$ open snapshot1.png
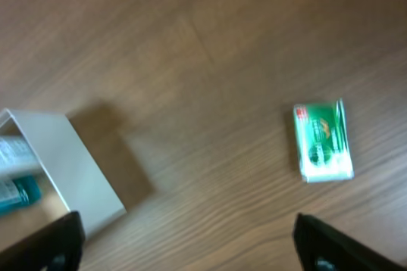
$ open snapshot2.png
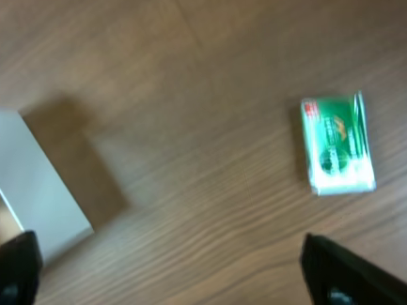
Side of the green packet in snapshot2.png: right.
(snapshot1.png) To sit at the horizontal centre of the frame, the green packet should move left.
